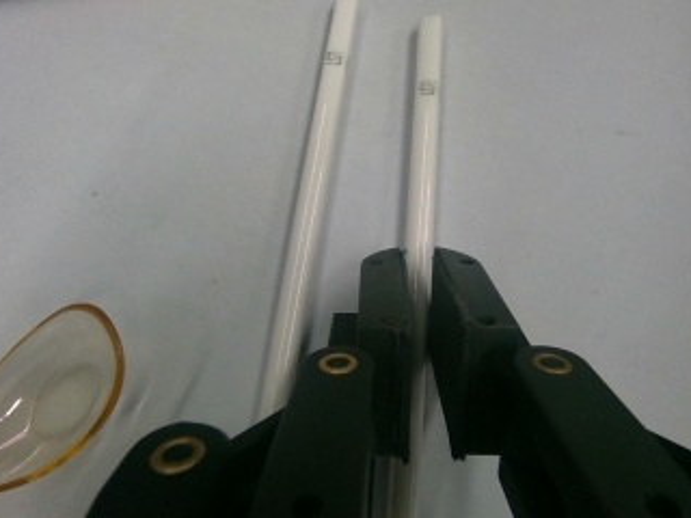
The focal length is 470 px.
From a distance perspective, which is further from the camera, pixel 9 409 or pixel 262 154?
pixel 262 154

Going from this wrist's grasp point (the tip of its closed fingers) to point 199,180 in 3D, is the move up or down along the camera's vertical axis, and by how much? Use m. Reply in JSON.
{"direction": "up", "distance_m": 0.028}

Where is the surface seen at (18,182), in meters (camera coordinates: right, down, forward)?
(-0.083, -0.020, 0.124)

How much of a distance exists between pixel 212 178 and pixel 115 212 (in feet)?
0.083

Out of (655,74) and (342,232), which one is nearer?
(342,232)

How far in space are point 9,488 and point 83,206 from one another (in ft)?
0.211

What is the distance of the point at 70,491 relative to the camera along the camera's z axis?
97mm

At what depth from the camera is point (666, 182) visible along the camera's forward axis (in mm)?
134

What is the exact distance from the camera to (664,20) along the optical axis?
0.163 meters

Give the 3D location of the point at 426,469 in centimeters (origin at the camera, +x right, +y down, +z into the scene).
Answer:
(1.6, 4.1, 9.1)

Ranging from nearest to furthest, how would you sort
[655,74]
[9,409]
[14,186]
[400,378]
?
[400,378]
[9,409]
[14,186]
[655,74]

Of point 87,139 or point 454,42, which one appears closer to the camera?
point 87,139

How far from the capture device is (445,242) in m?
0.122

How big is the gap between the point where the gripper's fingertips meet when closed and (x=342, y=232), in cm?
2.5

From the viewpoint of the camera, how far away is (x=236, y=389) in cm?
10.6

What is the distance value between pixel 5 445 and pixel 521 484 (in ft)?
0.327

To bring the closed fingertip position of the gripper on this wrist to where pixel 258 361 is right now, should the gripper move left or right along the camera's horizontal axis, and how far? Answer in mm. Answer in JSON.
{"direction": "left", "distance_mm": 36}

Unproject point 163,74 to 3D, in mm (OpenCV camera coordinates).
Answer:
(-53, -54, 140)

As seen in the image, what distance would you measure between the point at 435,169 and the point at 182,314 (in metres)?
0.076

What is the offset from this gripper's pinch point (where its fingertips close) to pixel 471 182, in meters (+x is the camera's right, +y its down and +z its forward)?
(0.019, -0.029, 0.018)

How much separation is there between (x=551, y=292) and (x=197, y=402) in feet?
0.295

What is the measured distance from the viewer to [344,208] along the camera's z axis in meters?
0.126

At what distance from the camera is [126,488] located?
0.173ft

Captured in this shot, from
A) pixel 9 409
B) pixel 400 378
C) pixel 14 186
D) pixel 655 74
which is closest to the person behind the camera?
pixel 400 378

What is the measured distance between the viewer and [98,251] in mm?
117

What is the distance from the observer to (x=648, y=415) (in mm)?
107
